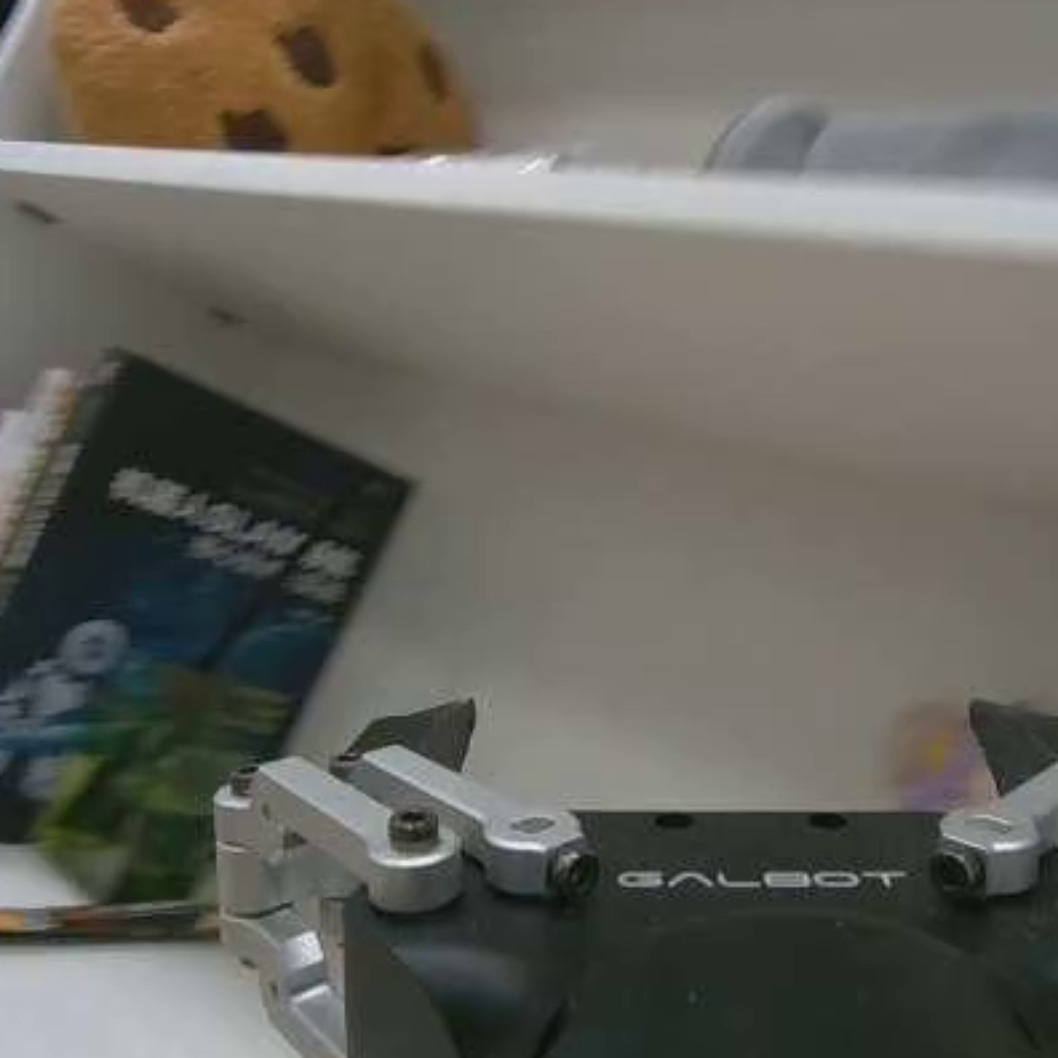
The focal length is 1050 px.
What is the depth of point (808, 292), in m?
0.316
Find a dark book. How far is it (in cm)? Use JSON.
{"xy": [166, 607], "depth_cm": 57.4}
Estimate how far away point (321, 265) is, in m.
0.507
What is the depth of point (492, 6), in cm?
80.4
